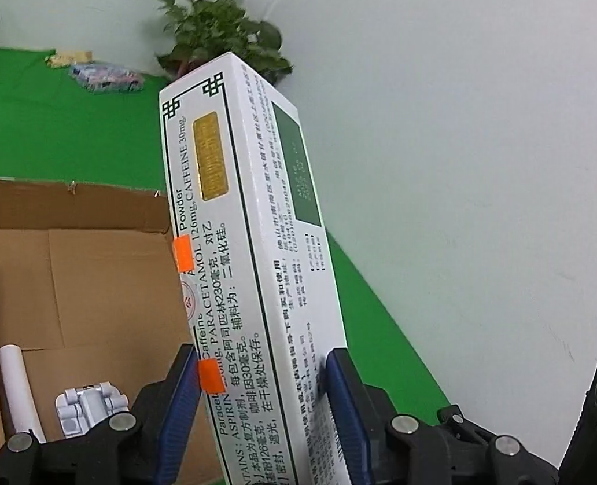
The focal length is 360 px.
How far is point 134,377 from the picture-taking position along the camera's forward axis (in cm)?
31.3

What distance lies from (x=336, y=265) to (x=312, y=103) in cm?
46.2

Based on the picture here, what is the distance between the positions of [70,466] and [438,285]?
2.275 ft

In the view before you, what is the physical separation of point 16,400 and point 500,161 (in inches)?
30.02

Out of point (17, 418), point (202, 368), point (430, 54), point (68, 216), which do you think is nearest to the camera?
point (202, 368)

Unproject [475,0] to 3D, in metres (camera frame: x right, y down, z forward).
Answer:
(0.403, -0.530, 0.572)

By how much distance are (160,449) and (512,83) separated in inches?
29.42

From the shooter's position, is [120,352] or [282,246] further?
[120,352]

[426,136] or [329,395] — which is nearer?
[329,395]

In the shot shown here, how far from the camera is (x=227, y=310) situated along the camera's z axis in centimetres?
11.0

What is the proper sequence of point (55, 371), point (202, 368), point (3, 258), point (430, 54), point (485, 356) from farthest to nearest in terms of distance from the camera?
point (430, 54) > point (485, 356) > point (3, 258) > point (55, 371) > point (202, 368)

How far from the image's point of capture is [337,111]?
859 millimetres

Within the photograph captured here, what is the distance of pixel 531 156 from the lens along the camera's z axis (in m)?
0.531

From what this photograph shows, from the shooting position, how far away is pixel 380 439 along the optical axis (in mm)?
77

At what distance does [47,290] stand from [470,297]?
0.675 metres

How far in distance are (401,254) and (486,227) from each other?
0.641ft

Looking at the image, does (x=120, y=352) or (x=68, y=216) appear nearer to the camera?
(x=120, y=352)

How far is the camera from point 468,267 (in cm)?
62.1

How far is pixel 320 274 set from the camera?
0.433 ft

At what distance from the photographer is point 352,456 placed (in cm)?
8.1

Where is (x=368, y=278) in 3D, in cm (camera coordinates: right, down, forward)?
(15.9, 8.0, 78.5)

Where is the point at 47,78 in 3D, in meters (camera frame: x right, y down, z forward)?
(-0.626, -0.436, 0.669)

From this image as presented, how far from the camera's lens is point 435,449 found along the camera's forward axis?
0.068 m
